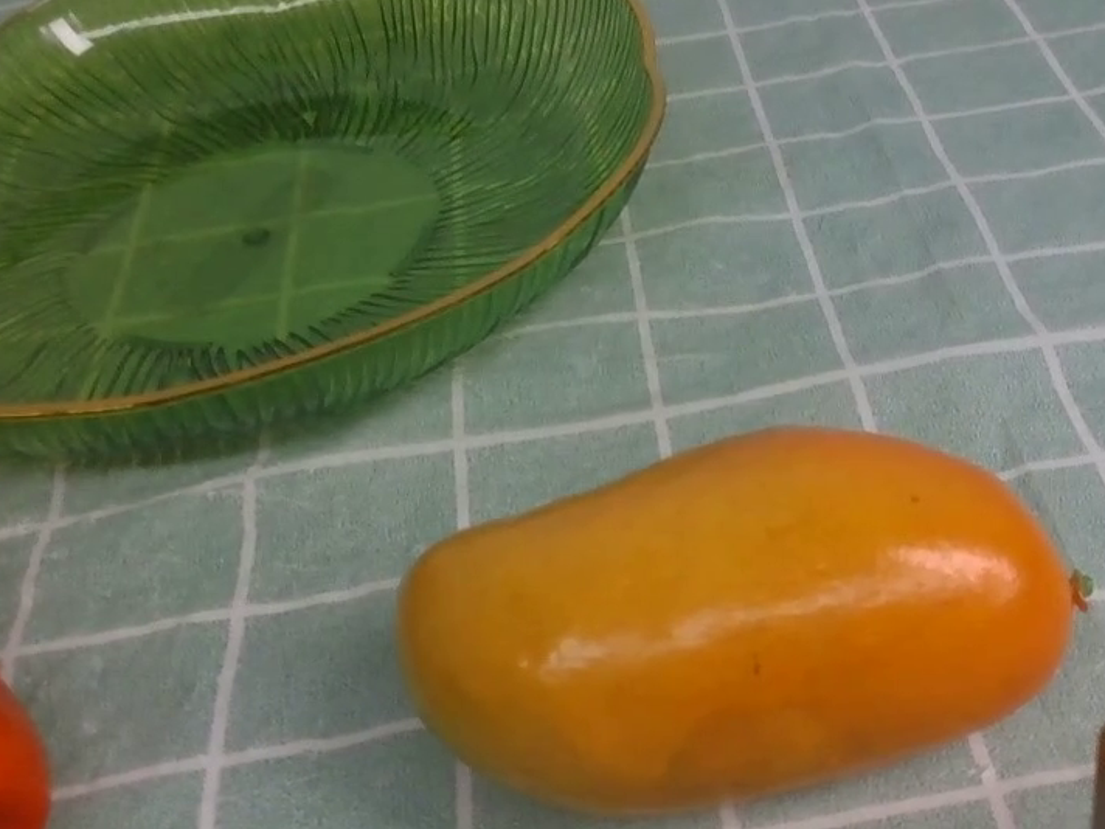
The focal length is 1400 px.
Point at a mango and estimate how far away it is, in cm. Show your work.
Position in the image: (706, 637)
Endpoints: (422, 720), (1042, 529)
Size in the image = sqrt((1042 - 422)^2 + (720 - 529)^2) = 649 px
Real size ≈ 11.2 cm
Depth = focal length * real size / size in the image = 1400 * 11.2 / 649 = 24.2 cm
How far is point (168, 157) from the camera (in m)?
0.455
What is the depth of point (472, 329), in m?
0.344
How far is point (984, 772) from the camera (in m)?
0.254
